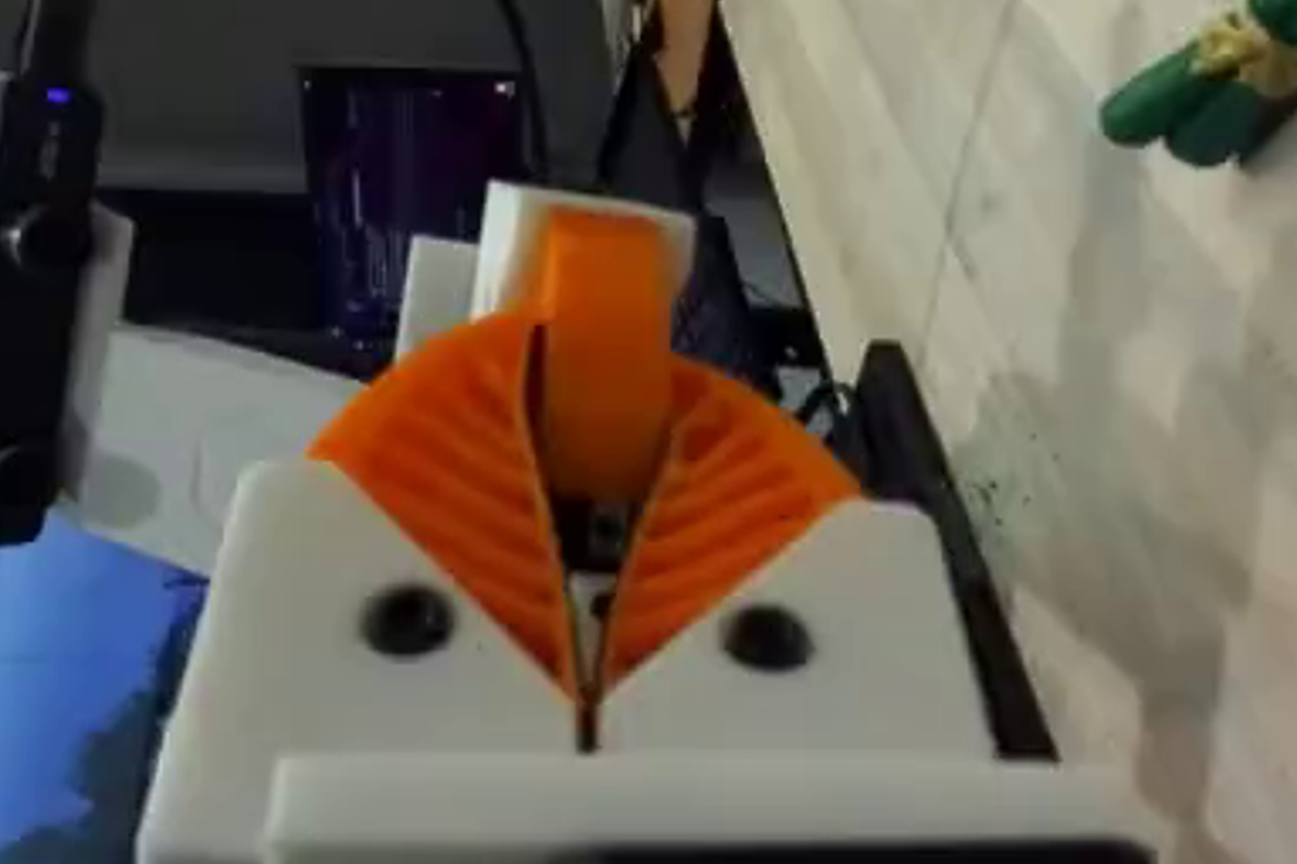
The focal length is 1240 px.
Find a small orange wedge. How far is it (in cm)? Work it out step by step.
Pixel: (604, 330)
Opposite edges: (583, 499), (598, 211)
Apparent span = sqrt((598 - 583)**2 + (499 - 211)**2) = 288 px
Actual span ~ 4.6 cm
Distance from the camera = focal length * actual span / apparent span = 1240 * 4.6 / 288 = 19.8 cm
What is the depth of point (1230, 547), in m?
0.283
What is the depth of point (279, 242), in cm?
324.2
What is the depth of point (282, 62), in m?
3.085
